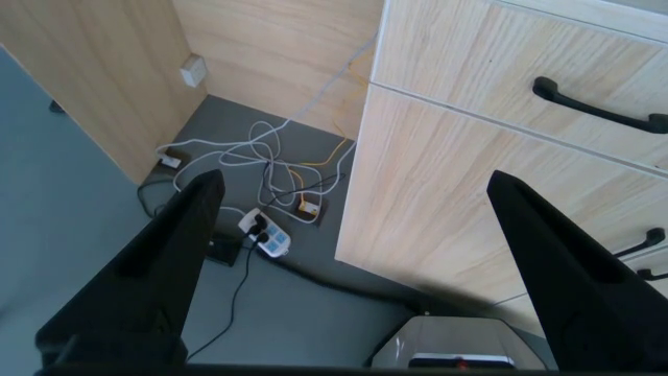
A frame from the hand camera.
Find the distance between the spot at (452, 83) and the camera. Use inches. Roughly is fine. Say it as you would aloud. Fourteen inches.
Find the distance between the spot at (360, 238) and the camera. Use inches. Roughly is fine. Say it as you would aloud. Thirty inches.
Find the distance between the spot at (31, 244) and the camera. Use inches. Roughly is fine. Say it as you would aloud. Thirty-seven inches.
